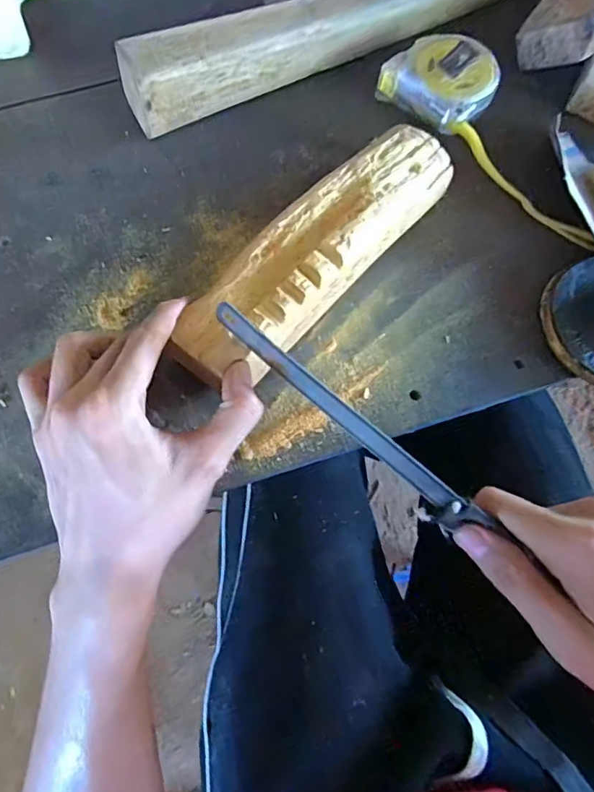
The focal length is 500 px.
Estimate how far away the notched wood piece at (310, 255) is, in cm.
30.8
